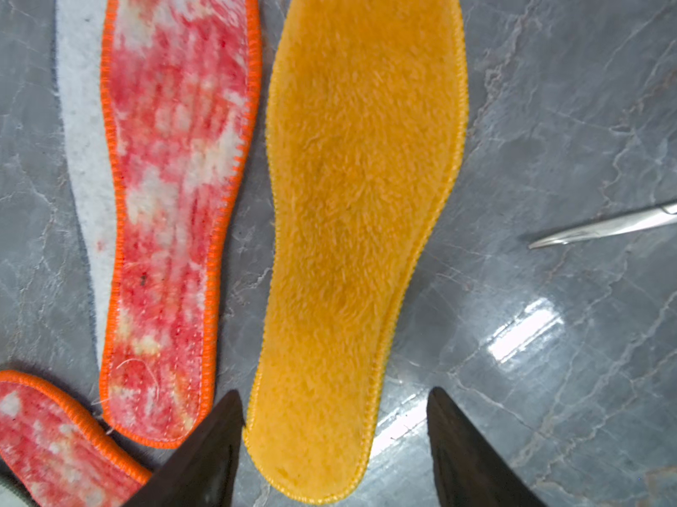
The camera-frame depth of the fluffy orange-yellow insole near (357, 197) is 11.4 centimeters.
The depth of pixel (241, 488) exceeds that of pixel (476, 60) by 4.5 centimeters.
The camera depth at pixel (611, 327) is 10.5 centimeters.
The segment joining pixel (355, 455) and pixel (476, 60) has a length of 15.7 centimeters.
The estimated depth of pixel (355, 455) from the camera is 12.8 centimeters.
